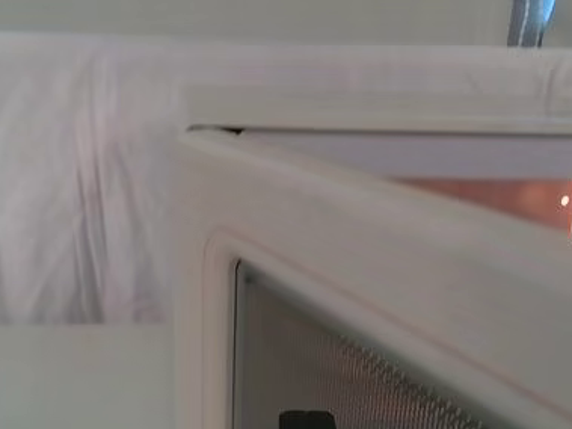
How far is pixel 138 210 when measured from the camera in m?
0.69

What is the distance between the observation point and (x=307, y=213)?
23.3 cm

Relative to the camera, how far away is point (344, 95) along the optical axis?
2.228ft

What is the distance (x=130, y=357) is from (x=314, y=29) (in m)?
0.57

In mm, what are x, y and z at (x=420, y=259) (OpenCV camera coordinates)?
(42, 14, 188)

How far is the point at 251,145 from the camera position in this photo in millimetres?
296

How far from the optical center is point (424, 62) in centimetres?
69.2

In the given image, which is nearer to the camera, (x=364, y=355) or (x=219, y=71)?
(x=364, y=355)

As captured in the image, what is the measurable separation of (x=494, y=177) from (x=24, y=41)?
0.52m

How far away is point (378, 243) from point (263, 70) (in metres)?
0.50

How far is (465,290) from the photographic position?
6.89 inches

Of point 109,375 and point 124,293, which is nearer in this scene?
point 109,375

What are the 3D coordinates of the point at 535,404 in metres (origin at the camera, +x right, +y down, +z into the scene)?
(0.066, 0.051, 0.160)

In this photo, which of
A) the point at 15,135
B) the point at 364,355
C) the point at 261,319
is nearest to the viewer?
the point at 364,355

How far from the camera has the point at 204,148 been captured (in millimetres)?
305

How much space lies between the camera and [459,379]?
0.596ft

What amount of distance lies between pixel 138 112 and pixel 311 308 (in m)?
0.47

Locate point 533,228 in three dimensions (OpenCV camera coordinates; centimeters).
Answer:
(7.1, 0.4, 17.3)

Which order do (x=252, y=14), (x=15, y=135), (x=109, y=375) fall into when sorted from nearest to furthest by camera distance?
(x=109, y=375)
(x=15, y=135)
(x=252, y=14)

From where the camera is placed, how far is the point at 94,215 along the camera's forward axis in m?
0.68

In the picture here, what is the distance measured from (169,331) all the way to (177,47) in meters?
0.31

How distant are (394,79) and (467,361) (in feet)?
1.80
